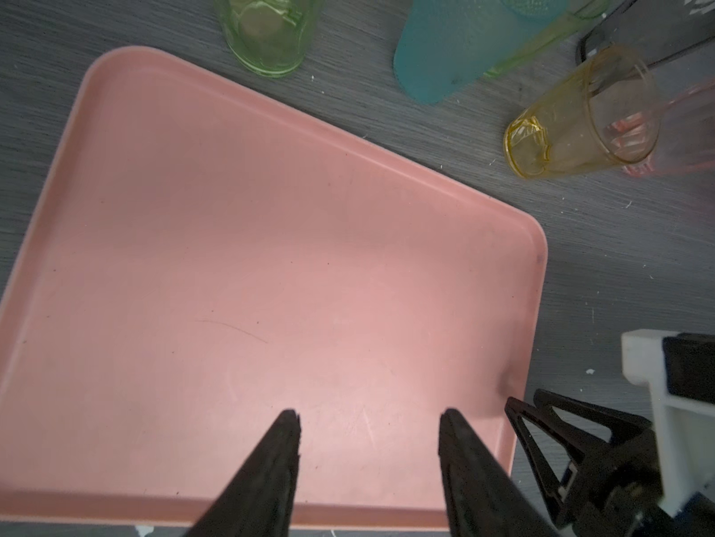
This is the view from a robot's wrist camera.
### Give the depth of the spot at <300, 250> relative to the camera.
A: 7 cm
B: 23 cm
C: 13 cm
B: 23 cm

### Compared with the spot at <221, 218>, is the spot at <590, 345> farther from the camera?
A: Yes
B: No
A: Yes

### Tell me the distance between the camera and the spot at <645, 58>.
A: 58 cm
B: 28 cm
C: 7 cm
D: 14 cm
B: 28 cm

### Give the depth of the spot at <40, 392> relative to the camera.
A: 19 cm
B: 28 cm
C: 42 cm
A: 19 cm

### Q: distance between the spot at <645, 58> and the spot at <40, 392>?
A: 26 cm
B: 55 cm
B: 55 cm

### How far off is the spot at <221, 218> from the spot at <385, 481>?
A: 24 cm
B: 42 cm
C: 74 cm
A: 24 cm

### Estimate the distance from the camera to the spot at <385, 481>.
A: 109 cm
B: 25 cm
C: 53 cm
B: 25 cm

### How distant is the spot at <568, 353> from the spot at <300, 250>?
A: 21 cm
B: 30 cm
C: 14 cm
B: 30 cm

